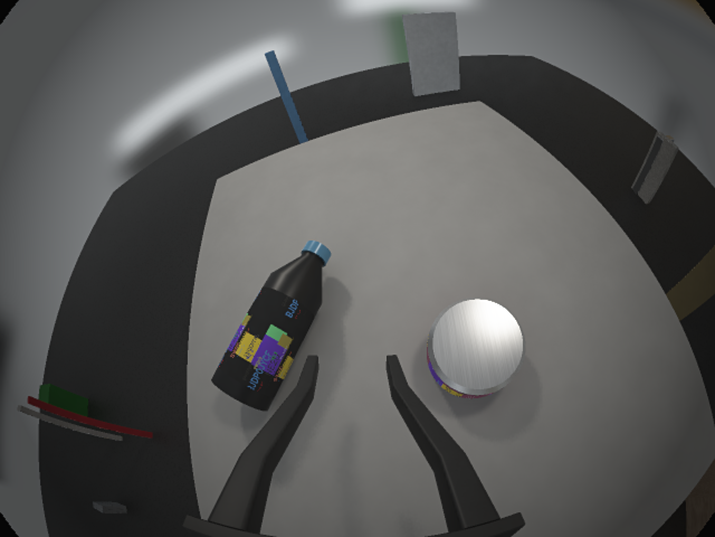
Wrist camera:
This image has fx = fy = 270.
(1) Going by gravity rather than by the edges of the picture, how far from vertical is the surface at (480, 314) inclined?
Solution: 90°.
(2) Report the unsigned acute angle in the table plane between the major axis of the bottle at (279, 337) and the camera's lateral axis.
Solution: 66°.
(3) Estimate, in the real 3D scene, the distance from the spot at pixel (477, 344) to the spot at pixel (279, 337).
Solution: 16.4 cm.
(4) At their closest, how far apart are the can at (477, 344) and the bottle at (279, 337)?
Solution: 10.6 cm.
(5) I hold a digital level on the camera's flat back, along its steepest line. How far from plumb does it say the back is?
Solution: 55°.
